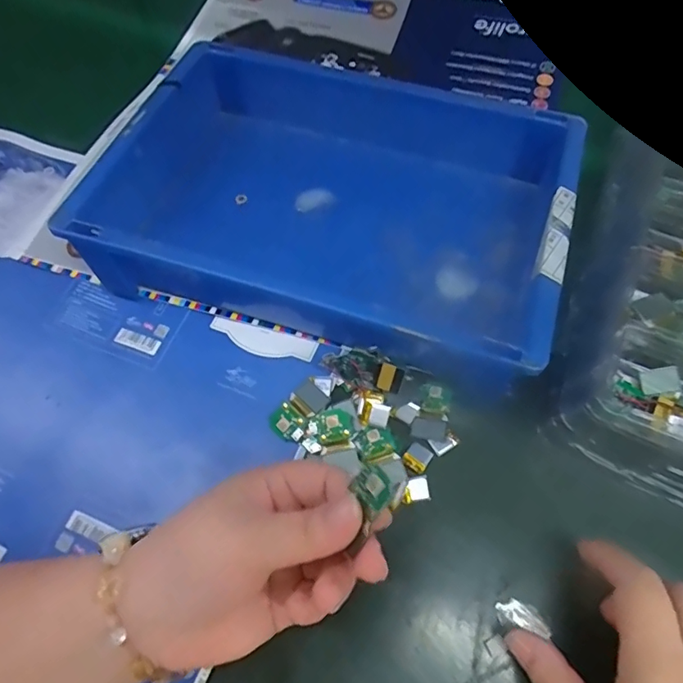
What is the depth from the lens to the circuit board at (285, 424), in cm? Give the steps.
Opposite edges: (275, 410), (302, 437)
Physical size across the line of sight: about 2.4 cm
Size in pixels = sqrt((302 - 275)^2 + (437 - 410)^2) = 38 px
Focal length: about 500 px
Depth = focal length * physical size / size in pixels = 500 * 2.4 / 38 = 31.6 cm
